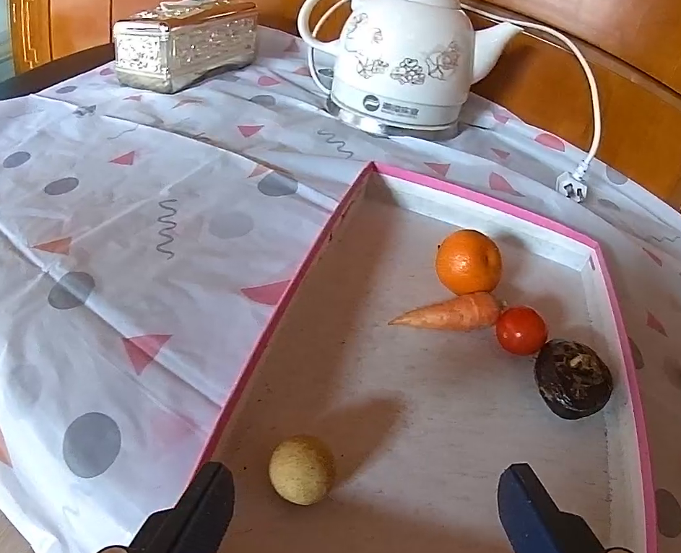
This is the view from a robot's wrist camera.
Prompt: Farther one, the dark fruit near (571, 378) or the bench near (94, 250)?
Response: The bench is more distant.

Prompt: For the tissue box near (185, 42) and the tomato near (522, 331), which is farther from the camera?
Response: The tissue box sits farther back.

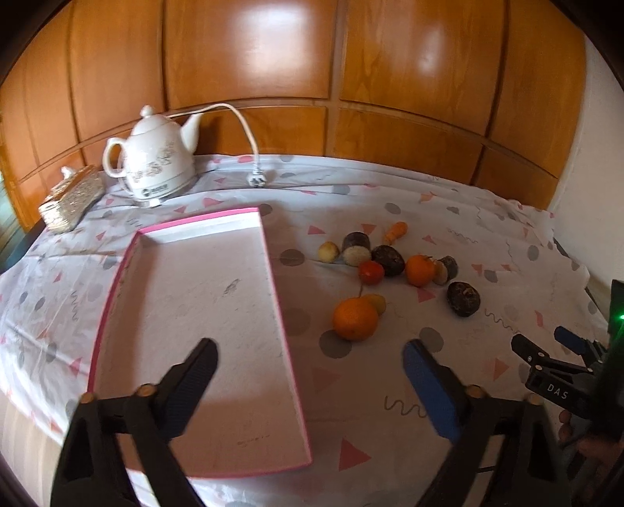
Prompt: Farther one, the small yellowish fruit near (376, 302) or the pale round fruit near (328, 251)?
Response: The pale round fruit is more distant.

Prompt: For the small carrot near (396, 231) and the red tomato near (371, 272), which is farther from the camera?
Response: The small carrot sits farther back.

